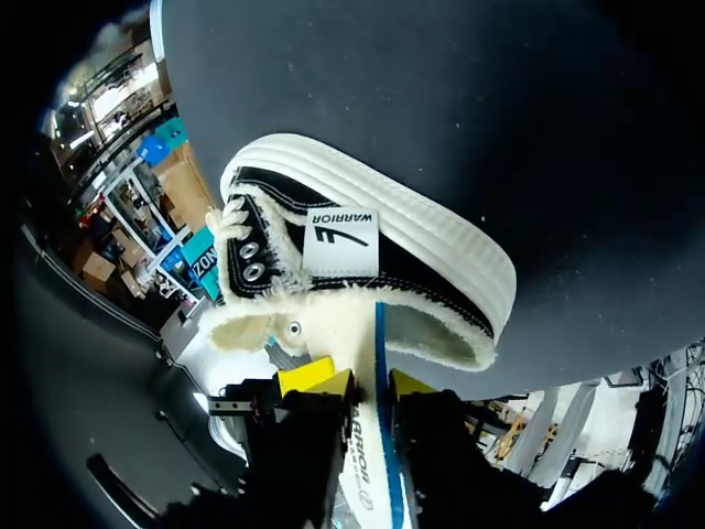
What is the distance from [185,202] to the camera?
622 millimetres

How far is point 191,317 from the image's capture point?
2.866 metres

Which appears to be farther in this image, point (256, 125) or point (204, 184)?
point (204, 184)

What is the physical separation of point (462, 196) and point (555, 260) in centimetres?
5.8

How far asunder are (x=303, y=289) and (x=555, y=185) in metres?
0.114

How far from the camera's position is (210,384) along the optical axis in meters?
2.734

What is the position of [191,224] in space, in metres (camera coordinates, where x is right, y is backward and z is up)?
(-0.695, -0.700, 0.224)

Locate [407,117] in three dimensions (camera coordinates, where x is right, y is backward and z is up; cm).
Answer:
(1.8, -8.6, 7.5)

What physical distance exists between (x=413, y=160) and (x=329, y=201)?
0.048 meters

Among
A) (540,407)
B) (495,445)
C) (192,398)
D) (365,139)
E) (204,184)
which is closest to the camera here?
(365,139)

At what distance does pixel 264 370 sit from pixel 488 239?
370.0cm

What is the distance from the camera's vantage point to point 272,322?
6.13 inches

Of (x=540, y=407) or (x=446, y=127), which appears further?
(x=540, y=407)

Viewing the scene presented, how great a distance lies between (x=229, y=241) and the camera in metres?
0.119

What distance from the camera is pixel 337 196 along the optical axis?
0.113m

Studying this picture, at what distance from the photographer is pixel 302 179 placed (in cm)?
12.1

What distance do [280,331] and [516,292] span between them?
0.161 m

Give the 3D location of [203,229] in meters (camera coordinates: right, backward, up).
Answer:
(-0.402, -0.454, 0.125)

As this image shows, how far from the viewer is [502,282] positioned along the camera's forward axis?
94 mm

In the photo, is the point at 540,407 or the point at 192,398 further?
the point at 192,398

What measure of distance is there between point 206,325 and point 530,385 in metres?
0.270

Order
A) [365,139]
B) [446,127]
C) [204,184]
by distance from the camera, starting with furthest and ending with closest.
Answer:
[204,184], [365,139], [446,127]

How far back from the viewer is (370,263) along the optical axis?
0.099 m
